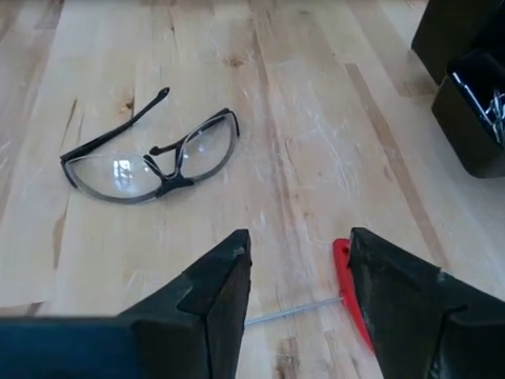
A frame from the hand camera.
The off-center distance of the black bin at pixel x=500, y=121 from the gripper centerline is 16.7 centimeters right.
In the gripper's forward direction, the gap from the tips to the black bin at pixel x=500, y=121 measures 16.5 centimeters.
